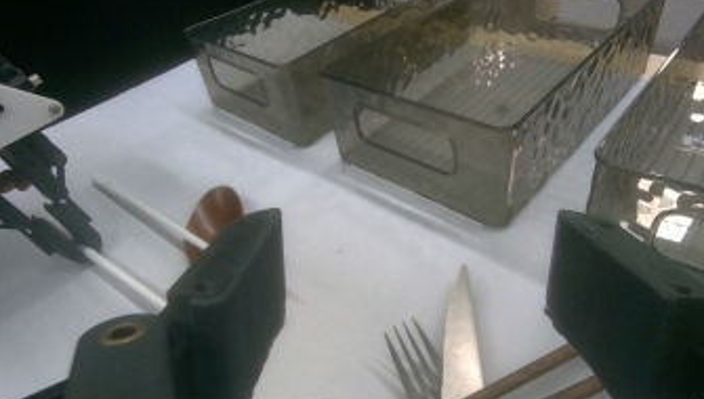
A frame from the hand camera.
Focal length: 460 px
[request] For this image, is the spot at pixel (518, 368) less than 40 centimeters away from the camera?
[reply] Yes.
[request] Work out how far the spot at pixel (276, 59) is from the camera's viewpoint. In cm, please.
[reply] I'd say 52.1 centimeters.
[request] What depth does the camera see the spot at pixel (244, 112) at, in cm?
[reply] Roughly 43.4 centimeters from the viewpoint.
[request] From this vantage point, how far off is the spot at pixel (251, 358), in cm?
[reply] Estimated at 7.3 centimeters.
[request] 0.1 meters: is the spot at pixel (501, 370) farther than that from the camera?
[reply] Yes.
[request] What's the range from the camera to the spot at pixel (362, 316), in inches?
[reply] Approximately 10.1 inches.
